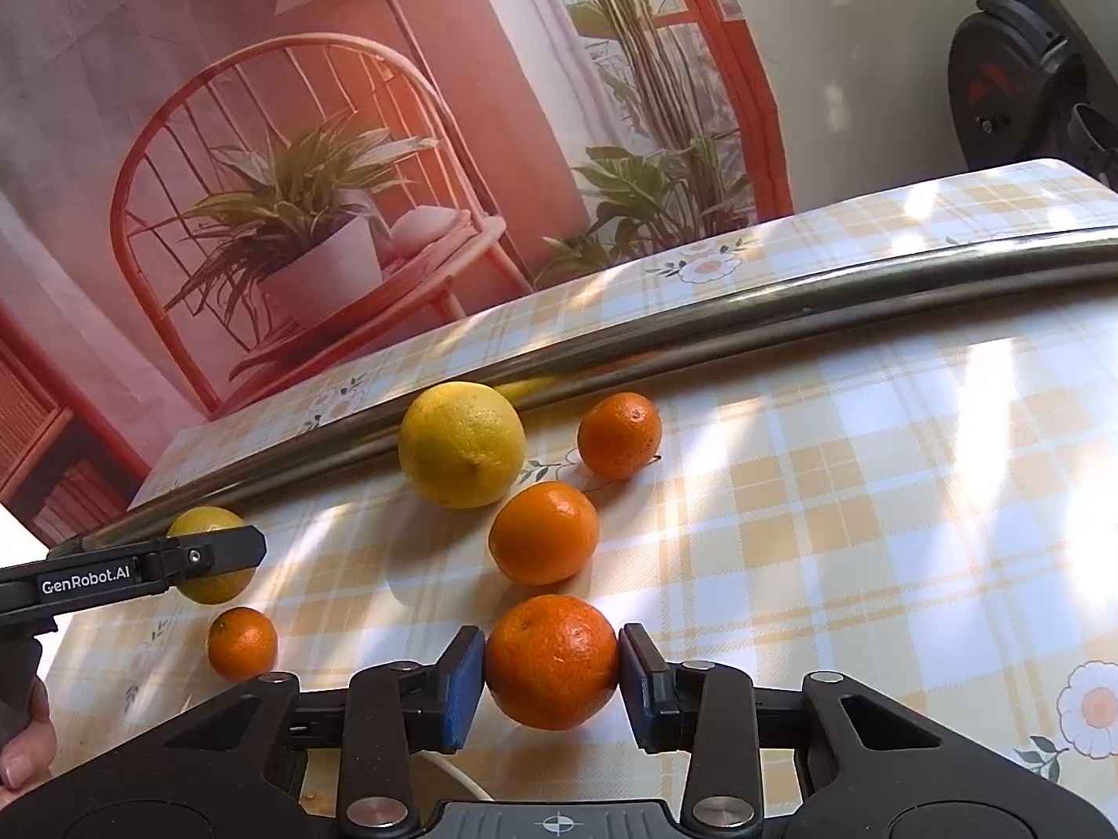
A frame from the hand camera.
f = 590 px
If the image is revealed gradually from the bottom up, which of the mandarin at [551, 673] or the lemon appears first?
the mandarin
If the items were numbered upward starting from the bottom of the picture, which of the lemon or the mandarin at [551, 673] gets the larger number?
the lemon
